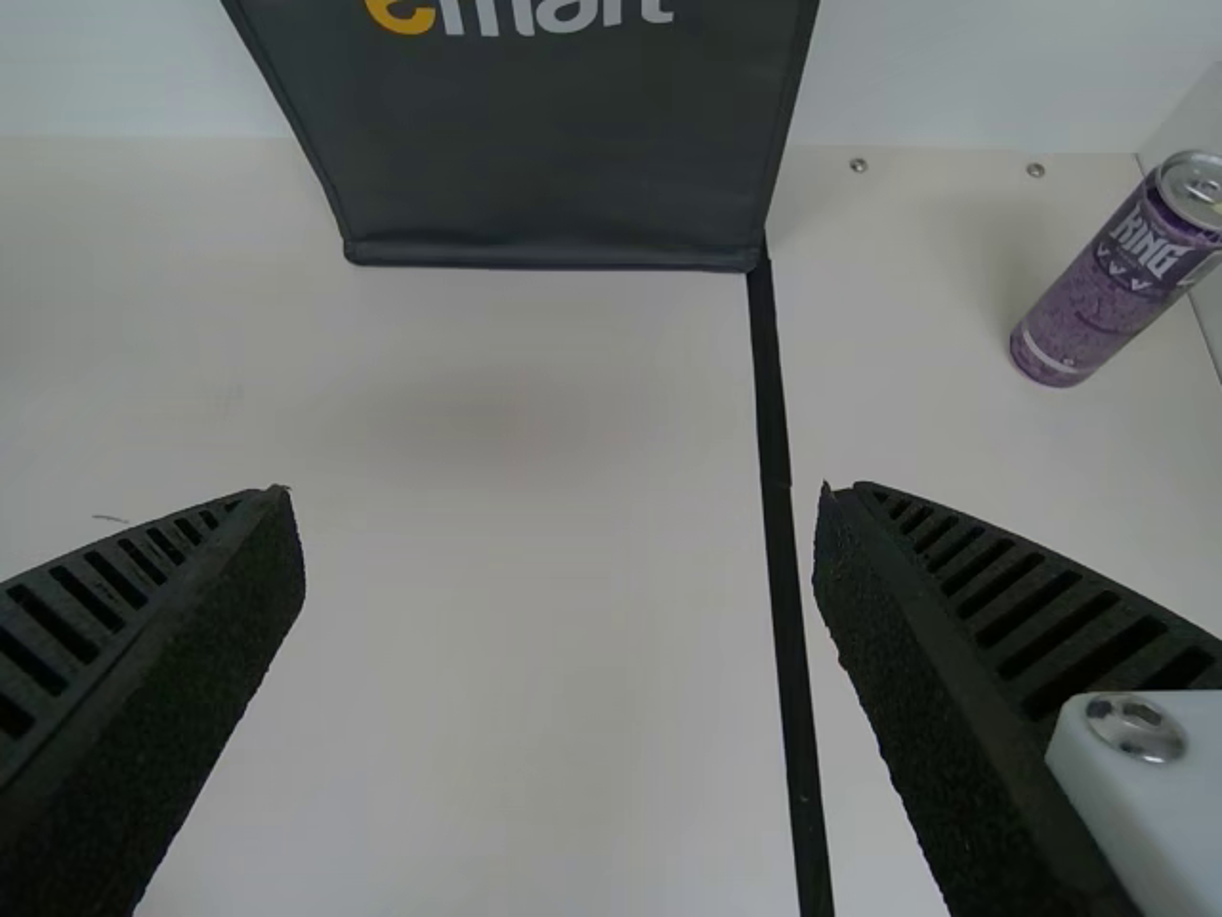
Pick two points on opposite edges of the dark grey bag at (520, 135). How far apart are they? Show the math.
Actual size ≈ 29.2 cm
Endpoints: (296, 135), (785, 135)
Apparent size = 785 - 296 = 489 px
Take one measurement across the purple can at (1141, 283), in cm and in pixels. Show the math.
Actual size ≈ 5.5 cm
Endpoints: (1097, 238), (1167, 309)
Apparent size = sqrt((1167 - 1097)^2 + (309 - 238)^2) = 100 px
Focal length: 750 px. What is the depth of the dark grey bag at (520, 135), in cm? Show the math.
Distance = focal length * actual size / apparent size = 750 * 29.2 / 489 = 44.8 cm
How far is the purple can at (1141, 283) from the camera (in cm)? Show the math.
Distance = focal length * actual size / apparent size = 750 * 5.5 / 100 = 41.2 cm
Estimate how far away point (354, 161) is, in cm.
46.4
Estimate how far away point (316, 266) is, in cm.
53.6
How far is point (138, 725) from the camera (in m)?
0.073
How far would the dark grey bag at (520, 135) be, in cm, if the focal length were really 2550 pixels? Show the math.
Distance = focal length * actual size / apparent size = 2550 * 29.2 / 489 = 152.3 cm
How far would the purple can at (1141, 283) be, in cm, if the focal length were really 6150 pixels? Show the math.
Distance = focal length * actual size / apparent size = 6150 * 5.5 / 100 = 338.2 cm
